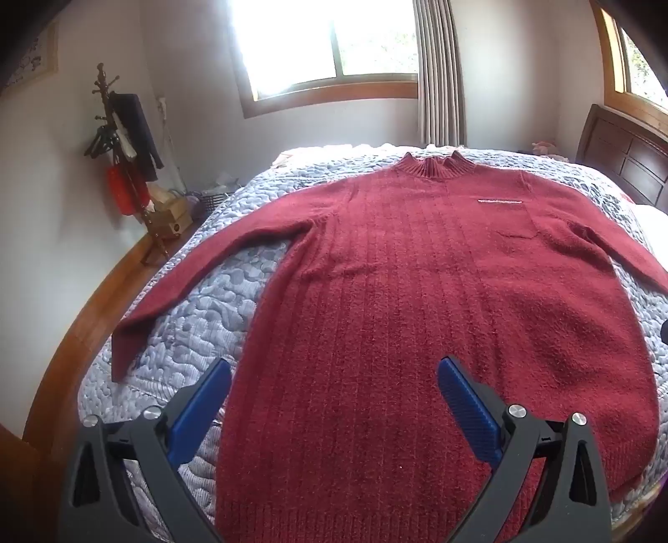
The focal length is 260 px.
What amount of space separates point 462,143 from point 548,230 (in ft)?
5.510

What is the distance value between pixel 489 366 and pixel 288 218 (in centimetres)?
30.6

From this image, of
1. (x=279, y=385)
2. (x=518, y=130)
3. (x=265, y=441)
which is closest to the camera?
(x=265, y=441)

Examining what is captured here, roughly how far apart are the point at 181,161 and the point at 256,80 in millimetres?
1113

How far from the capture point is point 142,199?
1.513 m

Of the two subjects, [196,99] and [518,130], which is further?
[196,99]

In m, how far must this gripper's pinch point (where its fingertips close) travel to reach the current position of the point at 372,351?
0.089

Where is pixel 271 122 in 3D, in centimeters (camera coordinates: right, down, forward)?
(-51.7, -135.1, 178.9)

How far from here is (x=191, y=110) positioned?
65.42 inches

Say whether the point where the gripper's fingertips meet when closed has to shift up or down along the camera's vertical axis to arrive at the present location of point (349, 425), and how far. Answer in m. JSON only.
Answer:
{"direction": "down", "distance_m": 0.072}

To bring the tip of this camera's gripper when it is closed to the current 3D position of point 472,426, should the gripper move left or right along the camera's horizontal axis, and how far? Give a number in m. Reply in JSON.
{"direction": "right", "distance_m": 0.048}

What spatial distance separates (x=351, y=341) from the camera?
221mm

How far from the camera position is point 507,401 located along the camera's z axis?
0.522 ft

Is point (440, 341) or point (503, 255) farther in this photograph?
point (503, 255)

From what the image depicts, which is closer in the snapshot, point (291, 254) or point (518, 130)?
point (291, 254)

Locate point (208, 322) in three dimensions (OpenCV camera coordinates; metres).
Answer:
(-0.131, 0.040, 0.245)

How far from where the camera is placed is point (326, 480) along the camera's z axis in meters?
0.148

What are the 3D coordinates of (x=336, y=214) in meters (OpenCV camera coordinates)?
(0.004, -0.106, 0.382)

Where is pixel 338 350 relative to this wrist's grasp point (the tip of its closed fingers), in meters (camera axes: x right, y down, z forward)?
(0.005, 0.022, 0.086)

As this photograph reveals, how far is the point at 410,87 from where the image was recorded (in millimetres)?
1404

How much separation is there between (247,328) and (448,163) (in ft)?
1.513

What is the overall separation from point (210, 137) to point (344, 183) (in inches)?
85.36

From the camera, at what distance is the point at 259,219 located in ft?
1.191

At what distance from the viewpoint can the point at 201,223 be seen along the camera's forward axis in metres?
2.119

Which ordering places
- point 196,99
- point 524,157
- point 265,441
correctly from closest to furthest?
1. point 265,441
2. point 524,157
3. point 196,99

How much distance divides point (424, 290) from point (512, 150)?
2.067m

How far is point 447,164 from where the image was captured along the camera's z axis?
1.417ft
